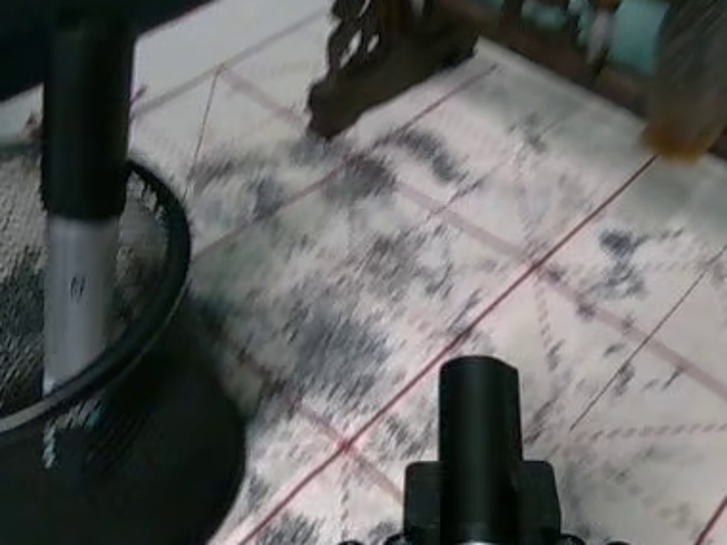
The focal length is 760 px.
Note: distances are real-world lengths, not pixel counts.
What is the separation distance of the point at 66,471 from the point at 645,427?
160 millimetres

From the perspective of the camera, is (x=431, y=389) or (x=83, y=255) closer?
(x=83, y=255)

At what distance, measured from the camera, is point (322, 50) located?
354 mm

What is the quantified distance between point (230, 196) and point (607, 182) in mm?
148

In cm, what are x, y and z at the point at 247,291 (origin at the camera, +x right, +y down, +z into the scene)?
(-3.9, 0.6, 26.8)

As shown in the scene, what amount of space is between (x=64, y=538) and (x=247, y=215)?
0.464 feet

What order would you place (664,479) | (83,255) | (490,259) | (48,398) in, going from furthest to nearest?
(490,259) → (664,479) → (83,255) → (48,398)

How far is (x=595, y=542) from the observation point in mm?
206

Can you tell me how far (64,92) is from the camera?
0.155 m

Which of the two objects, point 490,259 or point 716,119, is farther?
point 490,259

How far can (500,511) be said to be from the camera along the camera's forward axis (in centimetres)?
15.5

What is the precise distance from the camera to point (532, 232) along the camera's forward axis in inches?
10.90

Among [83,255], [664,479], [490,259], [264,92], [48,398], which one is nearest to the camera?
[48,398]

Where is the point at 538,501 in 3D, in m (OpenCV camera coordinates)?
(0.036, 0.047, 0.153)

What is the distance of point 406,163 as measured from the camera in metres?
0.304

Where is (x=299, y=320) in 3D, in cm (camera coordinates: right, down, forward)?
(-2.1, 1.6, 25.8)

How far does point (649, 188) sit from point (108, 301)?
205 mm

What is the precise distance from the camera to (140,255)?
18.9 centimetres

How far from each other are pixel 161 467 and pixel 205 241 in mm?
115

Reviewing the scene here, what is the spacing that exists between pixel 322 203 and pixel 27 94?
0.154 meters

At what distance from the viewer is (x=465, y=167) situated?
30.0cm

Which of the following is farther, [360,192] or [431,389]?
[360,192]

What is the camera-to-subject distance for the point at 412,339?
0.251 metres
